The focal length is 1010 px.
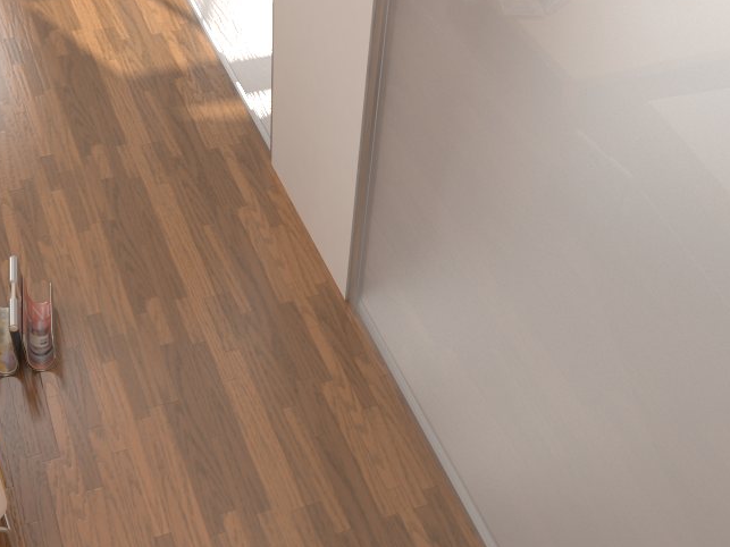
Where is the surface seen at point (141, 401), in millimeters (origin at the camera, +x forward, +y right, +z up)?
(2868, -641, -366)

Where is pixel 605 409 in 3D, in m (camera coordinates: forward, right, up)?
(1.92, 0.45, -0.25)

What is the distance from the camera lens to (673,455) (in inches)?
69.1

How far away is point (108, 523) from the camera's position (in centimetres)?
260

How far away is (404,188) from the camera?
2.57 meters

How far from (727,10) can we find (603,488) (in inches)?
39.4

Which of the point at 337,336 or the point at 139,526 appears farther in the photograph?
the point at 337,336

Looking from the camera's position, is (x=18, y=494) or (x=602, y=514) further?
(x=18, y=494)

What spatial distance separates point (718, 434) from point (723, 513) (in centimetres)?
14

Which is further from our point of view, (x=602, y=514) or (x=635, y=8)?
(x=602, y=514)

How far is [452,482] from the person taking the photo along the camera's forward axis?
273 cm

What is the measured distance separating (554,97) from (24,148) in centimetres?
237

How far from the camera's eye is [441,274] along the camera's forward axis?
2.49 meters

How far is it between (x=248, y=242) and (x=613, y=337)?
1737 millimetres

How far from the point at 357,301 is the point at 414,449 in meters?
0.54

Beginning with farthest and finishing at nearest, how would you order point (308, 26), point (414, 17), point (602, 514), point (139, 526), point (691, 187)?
point (308, 26) > point (139, 526) > point (414, 17) > point (602, 514) > point (691, 187)

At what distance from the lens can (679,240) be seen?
1.59 m

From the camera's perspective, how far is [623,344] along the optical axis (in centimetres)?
181

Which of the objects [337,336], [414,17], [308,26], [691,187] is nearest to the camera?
[691,187]

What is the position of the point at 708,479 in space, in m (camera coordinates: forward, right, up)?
(1.68, 0.56, -0.33)

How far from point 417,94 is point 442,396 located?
81 centimetres

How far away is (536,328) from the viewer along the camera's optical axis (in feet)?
6.89

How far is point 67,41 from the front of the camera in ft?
13.4
